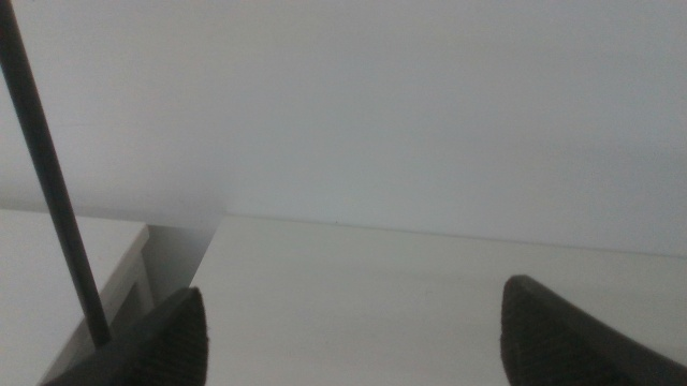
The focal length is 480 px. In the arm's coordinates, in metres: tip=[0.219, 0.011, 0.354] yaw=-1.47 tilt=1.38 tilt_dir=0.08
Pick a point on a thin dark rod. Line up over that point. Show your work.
Thin dark rod: at (48, 183)
Spot straight below the gripper: below the picture
Error right in the picture ≈ -0.230 m
Error up in the picture ≈ 0.255 m
Picture right, in the arm's axes = (cos(yaw), sin(yaw)) = (cos(-1.47), sin(-1.47)) = (0.101, -0.995)
Picture up, in the arm's axes = (-sin(yaw), cos(yaw)) = (0.995, 0.101)
Move = error right × picture right + error up × picture up = -0.230 × (0.101, -0.995) + 0.255 × (0.995, 0.101) = (0.230, 0.255) m
Goal = tip + move = (0.219, 0.011) + (0.230, 0.255) = (0.449, 0.266) m
Distance to move = √(0.230² + 0.255²) = 0.343 m
Lined up to begin with (within 0.02 m)? 0.343 ≥ 0.02, so no
